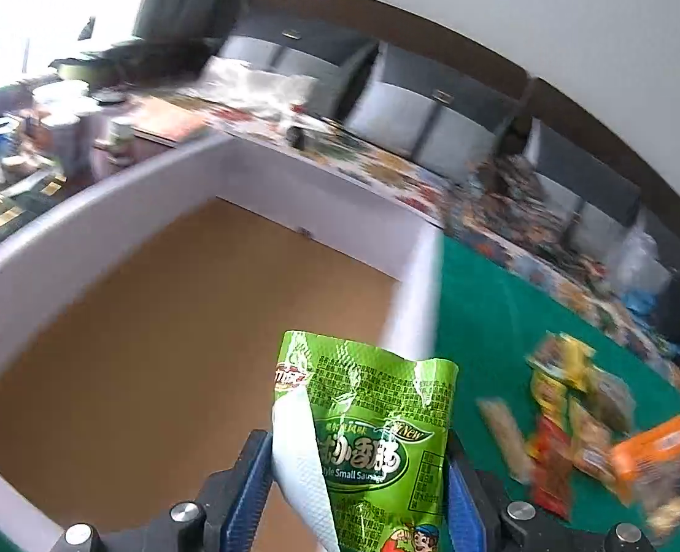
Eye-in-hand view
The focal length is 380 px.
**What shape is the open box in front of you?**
The open box is rectangular, with low, straight sides.

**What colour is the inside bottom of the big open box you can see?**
Plain brown

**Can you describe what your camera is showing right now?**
My gripper is holding a snack packet beside an open box, with more snack packets on a cloth-covered surface and a cushioned sofa behind.

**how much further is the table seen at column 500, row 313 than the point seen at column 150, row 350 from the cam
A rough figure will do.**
28 centimeters

